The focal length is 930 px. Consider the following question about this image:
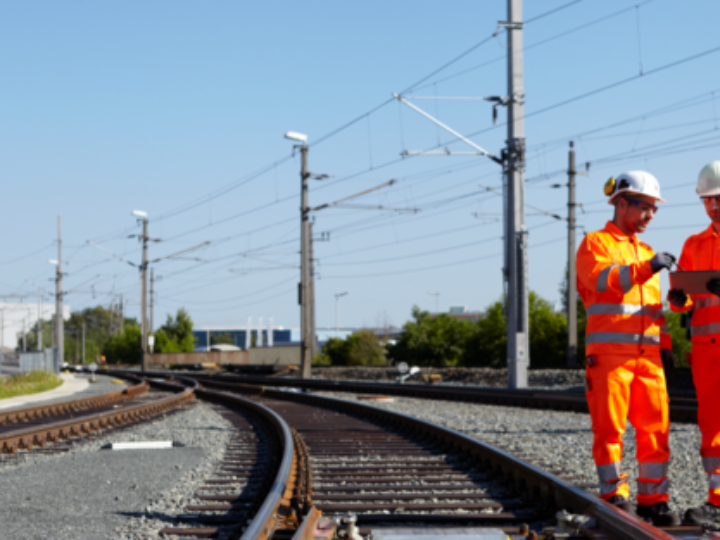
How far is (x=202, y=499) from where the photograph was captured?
239 inches

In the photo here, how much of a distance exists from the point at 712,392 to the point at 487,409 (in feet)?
35.7

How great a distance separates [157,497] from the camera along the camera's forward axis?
6.37m

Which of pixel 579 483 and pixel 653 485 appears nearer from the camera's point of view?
pixel 653 485

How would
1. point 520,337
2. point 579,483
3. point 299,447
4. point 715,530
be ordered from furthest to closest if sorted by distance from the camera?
point 520,337
point 299,447
point 579,483
point 715,530

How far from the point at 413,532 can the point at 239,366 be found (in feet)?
166

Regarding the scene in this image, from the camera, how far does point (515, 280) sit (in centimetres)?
2046

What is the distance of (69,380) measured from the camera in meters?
44.1

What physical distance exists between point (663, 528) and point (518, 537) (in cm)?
69

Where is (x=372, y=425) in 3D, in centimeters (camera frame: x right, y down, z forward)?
(16, 206, 1218)

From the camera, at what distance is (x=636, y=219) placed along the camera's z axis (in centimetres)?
494

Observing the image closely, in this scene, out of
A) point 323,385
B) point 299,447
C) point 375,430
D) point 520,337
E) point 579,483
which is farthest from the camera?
point 323,385

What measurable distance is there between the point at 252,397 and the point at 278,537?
17911mm

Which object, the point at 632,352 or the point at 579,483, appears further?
the point at 579,483

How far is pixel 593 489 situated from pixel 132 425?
969cm

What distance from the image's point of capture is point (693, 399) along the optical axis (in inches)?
603

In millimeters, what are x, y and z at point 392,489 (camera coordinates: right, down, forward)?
(219, 1466, 6126)

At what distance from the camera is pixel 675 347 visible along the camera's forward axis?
3693 centimetres

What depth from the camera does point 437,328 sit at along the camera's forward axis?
51359 millimetres

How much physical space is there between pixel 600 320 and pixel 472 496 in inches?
66.2

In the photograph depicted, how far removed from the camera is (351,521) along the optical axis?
4.36 metres

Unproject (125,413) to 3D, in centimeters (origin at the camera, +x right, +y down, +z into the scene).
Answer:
(-372, 228, 1476)
